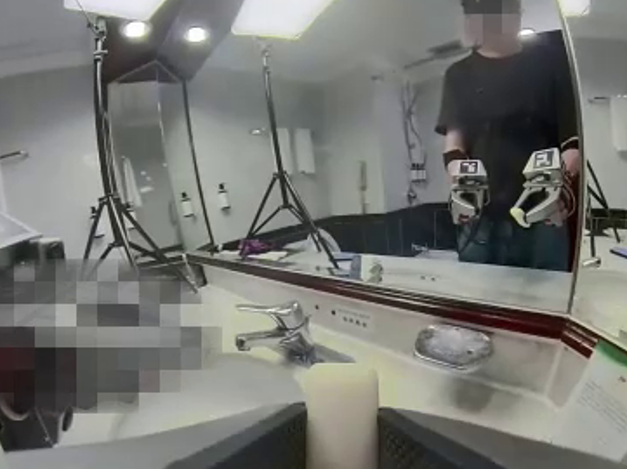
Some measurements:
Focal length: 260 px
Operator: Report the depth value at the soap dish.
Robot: The depth is 35 cm.
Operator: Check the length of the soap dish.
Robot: About 11 cm, I think.
